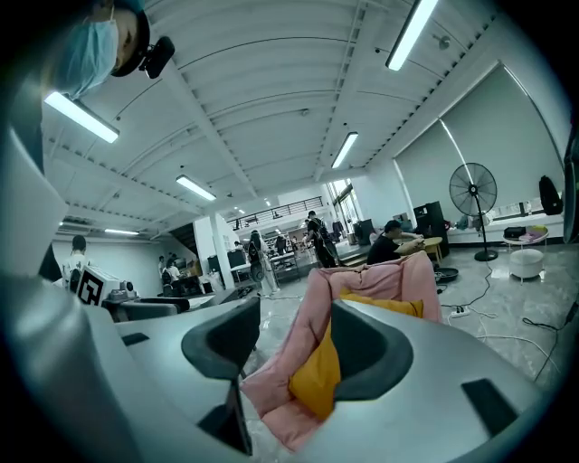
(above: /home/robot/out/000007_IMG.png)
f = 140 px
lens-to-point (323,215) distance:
16.8 ft
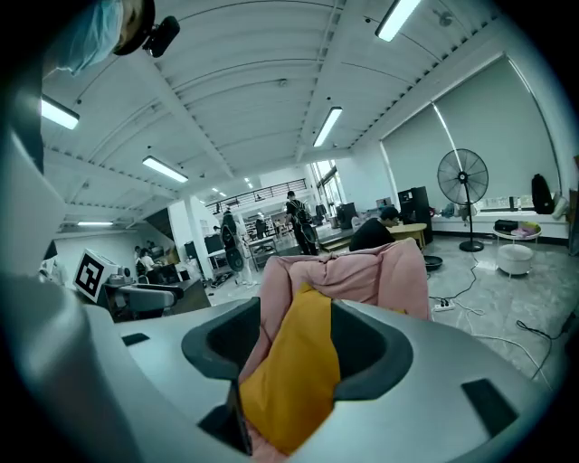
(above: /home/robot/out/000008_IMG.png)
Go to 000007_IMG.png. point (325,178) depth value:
13.3 ft
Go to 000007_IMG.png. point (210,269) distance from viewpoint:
13.1 ft
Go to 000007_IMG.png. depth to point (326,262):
10.4 ft
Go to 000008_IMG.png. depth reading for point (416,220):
6.4 ft
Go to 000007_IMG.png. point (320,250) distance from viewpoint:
10.2 ft
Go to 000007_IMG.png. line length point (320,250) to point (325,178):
7.7 ft
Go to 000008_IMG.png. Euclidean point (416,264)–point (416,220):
8.4 ft
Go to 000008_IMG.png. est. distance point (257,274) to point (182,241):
9.0 ft
